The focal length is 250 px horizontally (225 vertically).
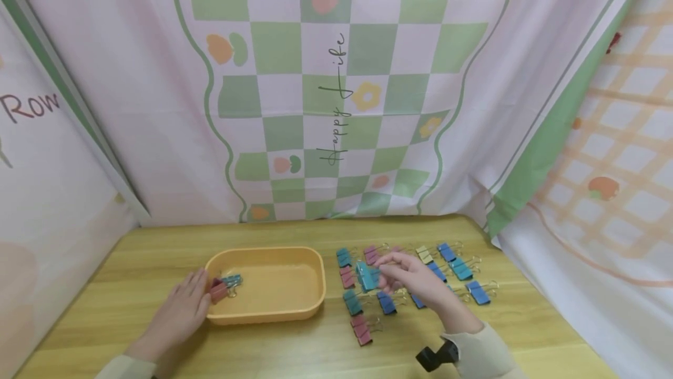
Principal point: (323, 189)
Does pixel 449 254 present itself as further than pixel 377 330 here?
Yes

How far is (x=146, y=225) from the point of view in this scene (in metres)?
0.69

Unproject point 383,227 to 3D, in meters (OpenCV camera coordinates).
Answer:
(0.171, 0.122, 0.721)

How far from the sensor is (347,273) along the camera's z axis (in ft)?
1.90

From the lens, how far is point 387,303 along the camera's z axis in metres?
0.51

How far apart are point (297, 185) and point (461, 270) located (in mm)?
453

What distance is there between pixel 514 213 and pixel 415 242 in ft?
0.79

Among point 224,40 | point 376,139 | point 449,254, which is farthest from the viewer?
point 449,254

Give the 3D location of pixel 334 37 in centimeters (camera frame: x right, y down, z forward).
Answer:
(1.7, -28.6, 42.5)

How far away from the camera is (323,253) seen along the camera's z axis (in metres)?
0.64

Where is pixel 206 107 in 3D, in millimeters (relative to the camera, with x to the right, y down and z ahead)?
(-228, -178, 487)

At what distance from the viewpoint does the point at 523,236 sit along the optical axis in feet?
2.08

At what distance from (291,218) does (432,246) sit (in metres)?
0.39

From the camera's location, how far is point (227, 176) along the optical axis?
613 mm

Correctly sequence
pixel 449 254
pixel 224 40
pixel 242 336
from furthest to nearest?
pixel 449 254
pixel 242 336
pixel 224 40

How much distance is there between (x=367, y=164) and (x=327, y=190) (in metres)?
0.13

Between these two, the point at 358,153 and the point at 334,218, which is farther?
the point at 334,218

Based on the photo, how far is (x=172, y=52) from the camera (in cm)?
42.0

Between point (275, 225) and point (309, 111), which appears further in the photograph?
point (275, 225)

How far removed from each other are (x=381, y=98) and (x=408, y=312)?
0.49 m

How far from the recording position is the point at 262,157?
1.884 ft

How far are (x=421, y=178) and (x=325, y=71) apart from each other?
38.3 centimetres

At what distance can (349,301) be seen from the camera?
52.2cm
